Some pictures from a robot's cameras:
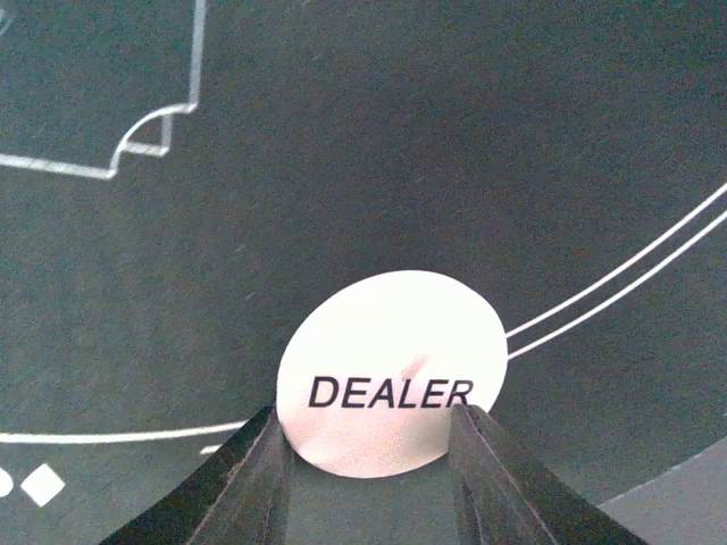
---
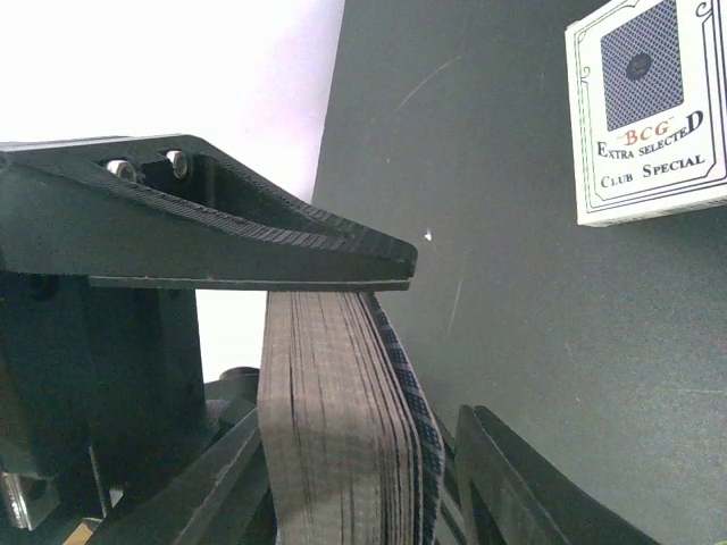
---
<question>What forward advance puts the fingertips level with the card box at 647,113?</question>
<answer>In the gripper's forward direction, the gap from the tips to the card box at 647,113 measures 10.3 cm.</answer>
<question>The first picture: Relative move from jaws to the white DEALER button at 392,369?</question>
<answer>Seen from the gripper's frame, the fingertips reach the white DEALER button at 392,369 by moving 0.4 cm right, 1.6 cm up and 0.1 cm back.</answer>
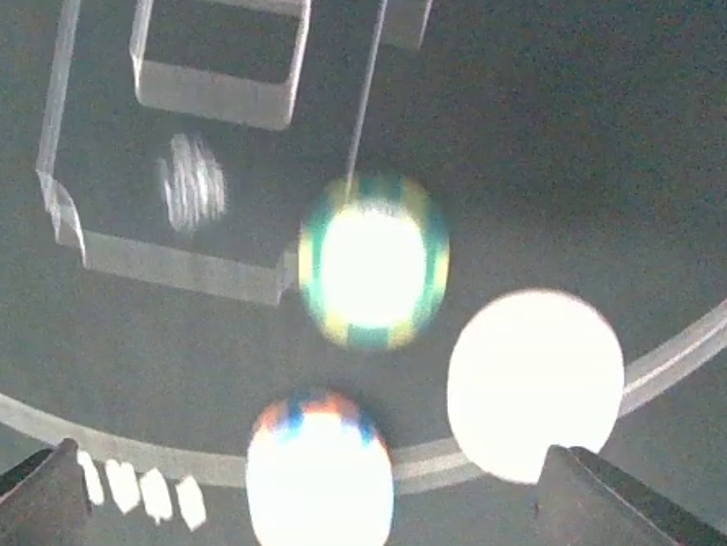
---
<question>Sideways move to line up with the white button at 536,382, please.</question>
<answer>The arm's lateral step to align the jaws with the white button at 536,382 is 6.3 cm right.</answer>
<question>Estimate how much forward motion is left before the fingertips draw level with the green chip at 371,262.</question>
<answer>The fingertips would draw level with the green chip at 371,262 after a forward move of 8.3 cm.</answer>
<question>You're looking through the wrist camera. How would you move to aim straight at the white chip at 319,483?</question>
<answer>The end effector points straight at the white chip at 319,483 after shifting 0.3 cm right and 5.9 cm down.</answer>
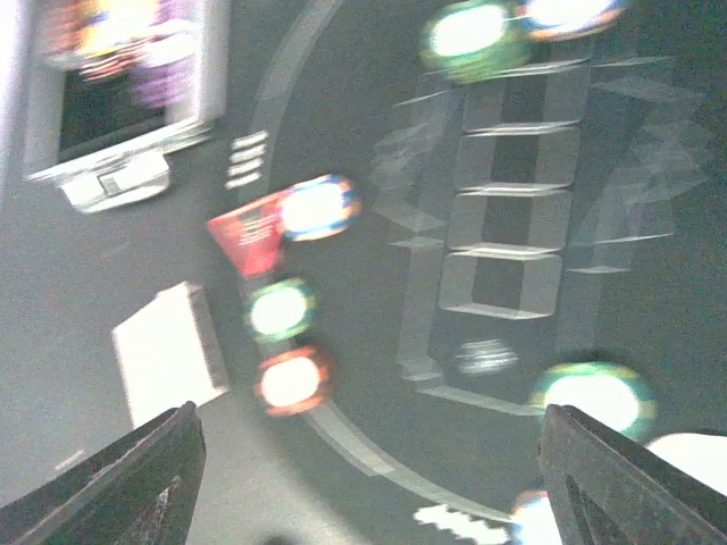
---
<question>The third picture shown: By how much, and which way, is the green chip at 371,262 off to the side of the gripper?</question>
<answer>Centering the tool tip on the green chip at 371,262 calls for a sideways translation of 1.6 cm right.</answer>
